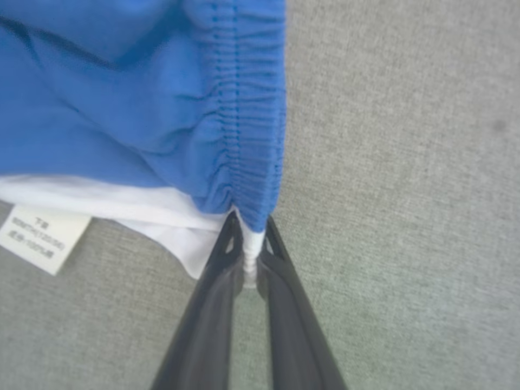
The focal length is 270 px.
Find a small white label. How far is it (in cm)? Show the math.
Position in the image: (40, 232)
Edges: (11, 211), (73, 247)
Span in pixels = sqrt((73 - 11)^2 + (247 - 211)^2) = 72 px
Real span ≈ 3.2 cm
Depth = focal length * real span / span in pixels = 270 * 3.2 / 72 = 12.0 cm
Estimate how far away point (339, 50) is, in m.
0.12
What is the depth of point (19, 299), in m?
0.11
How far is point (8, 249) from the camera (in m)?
0.12
